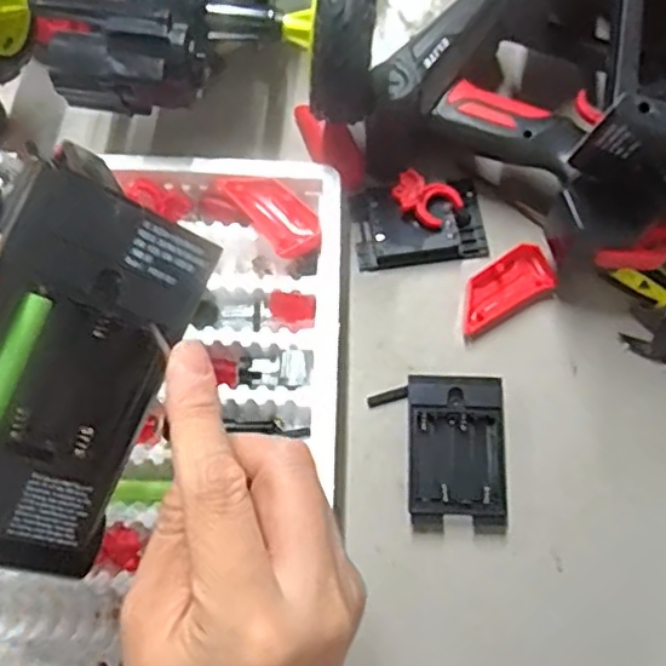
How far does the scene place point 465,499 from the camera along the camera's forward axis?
1.264 ft

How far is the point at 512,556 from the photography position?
386 millimetres

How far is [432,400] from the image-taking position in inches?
15.79

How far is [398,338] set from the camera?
427 millimetres

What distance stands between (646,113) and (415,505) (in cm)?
22.6

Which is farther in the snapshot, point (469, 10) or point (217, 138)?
point (217, 138)

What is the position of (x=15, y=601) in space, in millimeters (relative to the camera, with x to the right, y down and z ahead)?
(-167, 141, 366)

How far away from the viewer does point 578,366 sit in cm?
42.1

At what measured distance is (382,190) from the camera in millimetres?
440

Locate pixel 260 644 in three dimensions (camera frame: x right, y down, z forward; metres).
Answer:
(-0.019, 0.081, 0.181)

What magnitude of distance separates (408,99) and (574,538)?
0.267 metres

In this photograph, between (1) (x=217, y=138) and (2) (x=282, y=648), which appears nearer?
(2) (x=282, y=648)

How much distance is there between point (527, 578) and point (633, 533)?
0.225 ft

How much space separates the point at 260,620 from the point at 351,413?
23.2cm

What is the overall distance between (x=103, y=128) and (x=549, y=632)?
41.7cm

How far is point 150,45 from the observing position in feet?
1.189

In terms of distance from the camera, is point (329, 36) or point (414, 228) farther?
point (414, 228)

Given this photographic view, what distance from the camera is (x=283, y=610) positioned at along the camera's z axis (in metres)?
0.188

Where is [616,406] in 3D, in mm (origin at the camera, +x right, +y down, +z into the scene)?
(168, 43, 413)

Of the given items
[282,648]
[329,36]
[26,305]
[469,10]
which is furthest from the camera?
[469,10]

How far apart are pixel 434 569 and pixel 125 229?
0.258m

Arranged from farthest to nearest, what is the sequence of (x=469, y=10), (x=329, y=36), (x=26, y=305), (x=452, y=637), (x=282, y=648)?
(x=469, y=10) → (x=452, y=637) → (x=329, y=36) → (x=26, y=305) → (x=282, y=648)

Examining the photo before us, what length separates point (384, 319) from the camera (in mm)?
431
